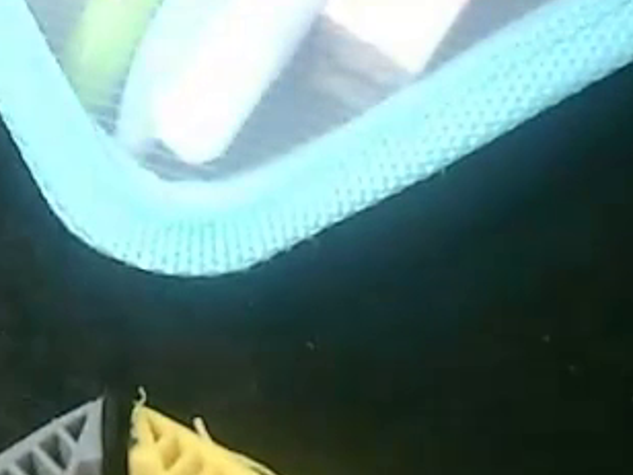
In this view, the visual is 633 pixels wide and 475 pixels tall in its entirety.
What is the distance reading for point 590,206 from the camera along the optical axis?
0.14m

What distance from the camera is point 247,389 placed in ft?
0.45

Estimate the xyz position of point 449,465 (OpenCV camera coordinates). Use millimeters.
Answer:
(19, 34, 139)

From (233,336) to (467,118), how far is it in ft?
0.15

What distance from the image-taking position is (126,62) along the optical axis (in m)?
0.14

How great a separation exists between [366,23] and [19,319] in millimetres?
68

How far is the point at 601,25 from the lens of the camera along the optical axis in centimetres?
12.8

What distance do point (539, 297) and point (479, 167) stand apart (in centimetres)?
2.1

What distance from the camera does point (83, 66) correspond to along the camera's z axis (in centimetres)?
13.6

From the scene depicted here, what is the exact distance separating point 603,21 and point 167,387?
78 millimetres

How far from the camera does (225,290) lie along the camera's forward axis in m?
0.14

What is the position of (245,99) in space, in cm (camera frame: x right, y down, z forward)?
(-1.0, -2.0, 13.5)

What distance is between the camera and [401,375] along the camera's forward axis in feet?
0.46

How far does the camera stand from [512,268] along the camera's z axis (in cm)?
14.0

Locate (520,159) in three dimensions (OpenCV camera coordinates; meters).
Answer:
(0.029, -0.011, 0.141)

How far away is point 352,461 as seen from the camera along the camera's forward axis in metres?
0.14

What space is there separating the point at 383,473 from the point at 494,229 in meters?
0.04
